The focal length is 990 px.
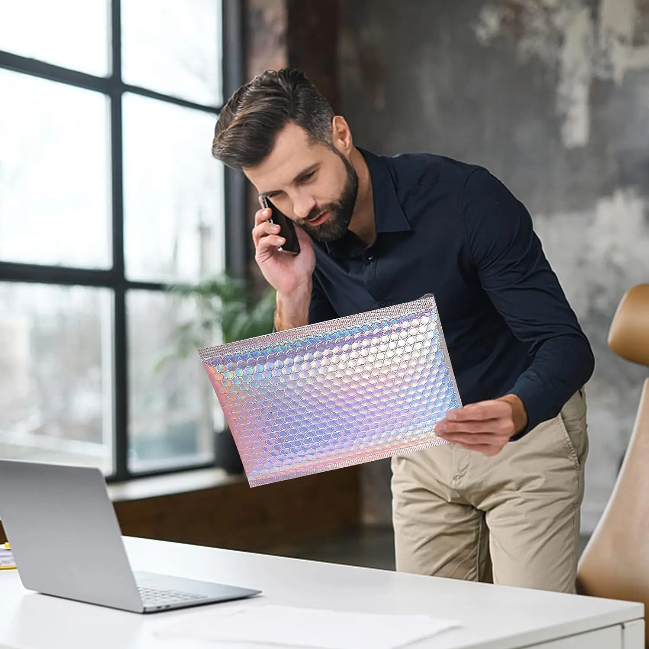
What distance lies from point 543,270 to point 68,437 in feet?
11.1

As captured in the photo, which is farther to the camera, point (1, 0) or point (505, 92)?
point (505, 92)

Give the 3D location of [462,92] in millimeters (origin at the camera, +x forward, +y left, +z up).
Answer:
(5617, -778, 1311)

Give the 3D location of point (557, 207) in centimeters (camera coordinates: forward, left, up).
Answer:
(533, -125, 63)

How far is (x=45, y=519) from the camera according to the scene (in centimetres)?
122

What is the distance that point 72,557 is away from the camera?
1.20m

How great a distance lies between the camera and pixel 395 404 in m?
1.40

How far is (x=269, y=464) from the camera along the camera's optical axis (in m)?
1.42

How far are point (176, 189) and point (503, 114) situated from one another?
1.84m

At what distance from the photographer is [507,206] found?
1731mm

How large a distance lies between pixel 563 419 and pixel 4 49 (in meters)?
3.45

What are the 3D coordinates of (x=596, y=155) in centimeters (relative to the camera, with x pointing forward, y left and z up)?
(523, -143, 89)

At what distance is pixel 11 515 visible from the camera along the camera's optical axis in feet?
4.20

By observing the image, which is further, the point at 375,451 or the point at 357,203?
the point at 357,203

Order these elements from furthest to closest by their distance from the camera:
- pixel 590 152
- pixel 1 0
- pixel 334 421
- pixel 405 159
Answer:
pixel 590 152, pixel 1 0, pixel 405 159, pixel 334 421

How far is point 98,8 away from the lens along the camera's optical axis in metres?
4.86

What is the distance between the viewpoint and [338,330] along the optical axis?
135 centimetres

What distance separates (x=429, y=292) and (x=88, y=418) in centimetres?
326

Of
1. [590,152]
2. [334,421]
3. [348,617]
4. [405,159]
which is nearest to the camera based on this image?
[348,617]

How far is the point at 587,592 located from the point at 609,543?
0.33ft

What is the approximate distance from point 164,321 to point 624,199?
2.45 metres

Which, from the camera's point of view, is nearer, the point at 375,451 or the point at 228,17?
the point at 375,451

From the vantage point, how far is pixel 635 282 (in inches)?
200
